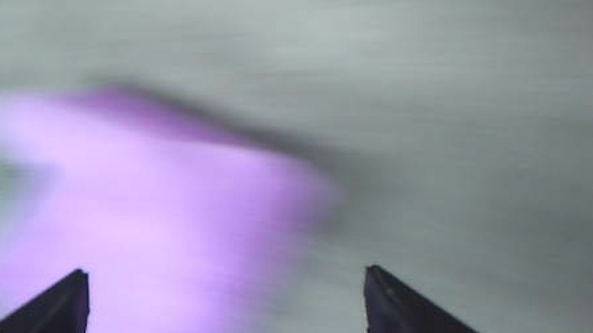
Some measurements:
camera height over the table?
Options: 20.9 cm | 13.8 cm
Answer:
20.9 cm
